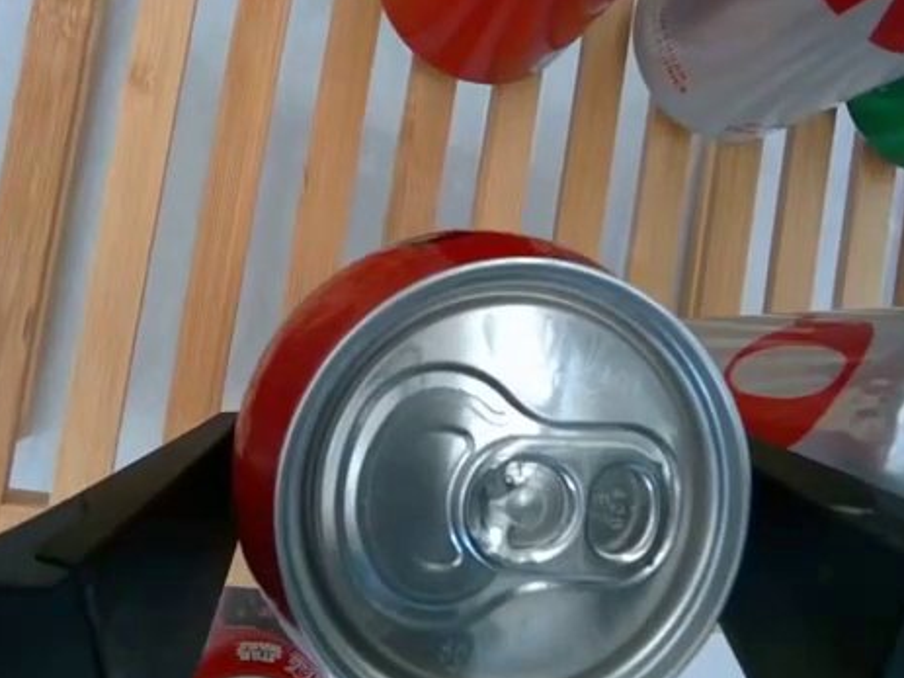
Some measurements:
Based on the image, should the gripper go right or left to steer clear of the silver can at [903, 389]? Format: JSON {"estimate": "left"}
To put the upright red can at [485, 477] where the silver can at [903, 389] is, should it go right or left in the photo? Format: JSON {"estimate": "right"}
Which vertical direction in image space increases the gripper's clearance from the silver can at [903, 389]? Format: JSON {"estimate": "down"}
